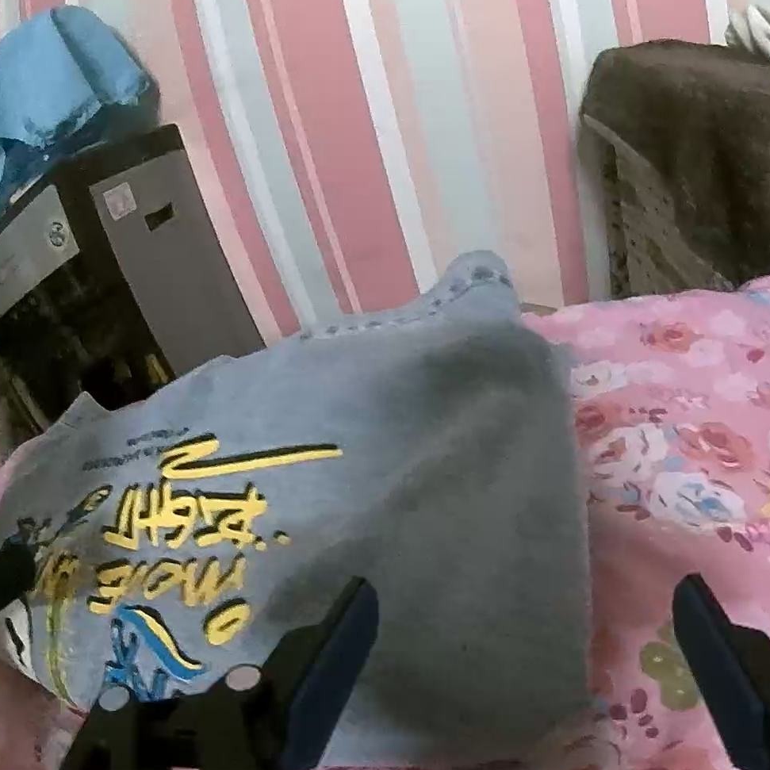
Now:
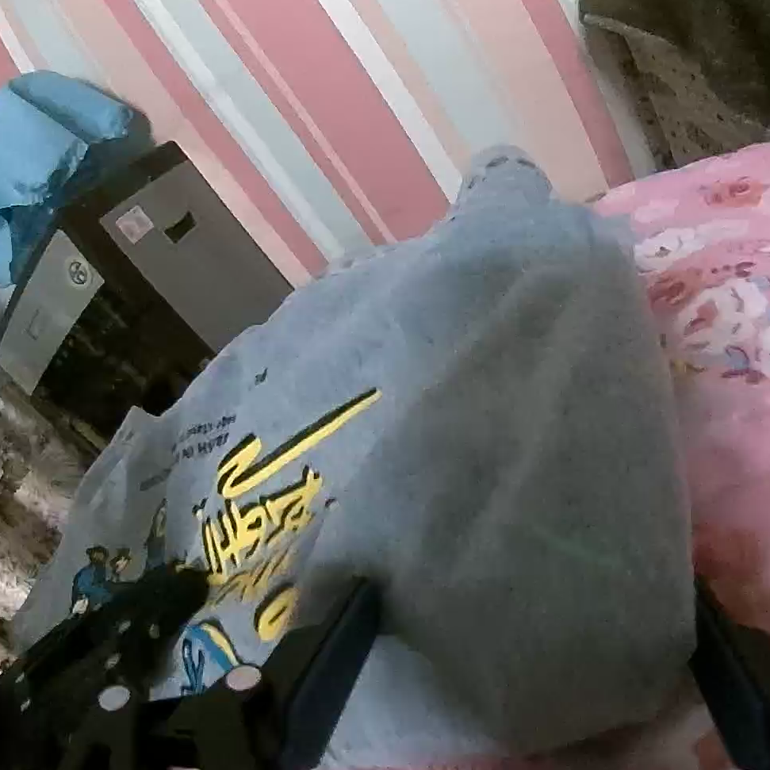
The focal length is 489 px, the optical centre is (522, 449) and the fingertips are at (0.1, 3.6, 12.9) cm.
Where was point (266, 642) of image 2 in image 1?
[214, 646]
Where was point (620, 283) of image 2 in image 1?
[556, 407]
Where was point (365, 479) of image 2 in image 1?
[320, 526]
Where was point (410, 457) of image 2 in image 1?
[368, 517]
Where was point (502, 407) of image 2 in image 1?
[455, 490]
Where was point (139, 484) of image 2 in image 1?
[80, 464]
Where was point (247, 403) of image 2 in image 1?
[211, 419]
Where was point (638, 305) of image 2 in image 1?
[567, 430]
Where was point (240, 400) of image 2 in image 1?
[205, 415]
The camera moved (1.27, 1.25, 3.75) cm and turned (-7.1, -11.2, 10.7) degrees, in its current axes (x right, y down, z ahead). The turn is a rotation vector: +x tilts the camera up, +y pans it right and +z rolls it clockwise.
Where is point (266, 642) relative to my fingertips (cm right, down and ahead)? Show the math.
In image 1: (214, 646)
Lens distortion: too large to triangulate
Estimated depth ≈ 12.4 cm
Right of the camera ≈ -7.7 cm
Down from the camera ≈ 5.8 cm
Offset = (right, down, depth) - fingertips = (-7.7, 5.8, 12.4) - (0.1, 3.6, 12.9) = (-7.8, 2.2, -0.5) cm
Between the fingers? no
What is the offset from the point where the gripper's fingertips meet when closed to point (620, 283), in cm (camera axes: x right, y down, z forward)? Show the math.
In image 1: (556, 407)
Lens distortion: too large to triangulate
Estimated depth ≈ 14.6 cm
Right of the camera ≈ 3.1 cm
Down from the camera ≈ -5.2 cm
Offset = (right, down, depth) - fingertips = (3.1, -5.2, 14.6) - (0.1, 3.6, 12.9) = (3.0, -8.8, 1.7) cm
Between the fingers? no
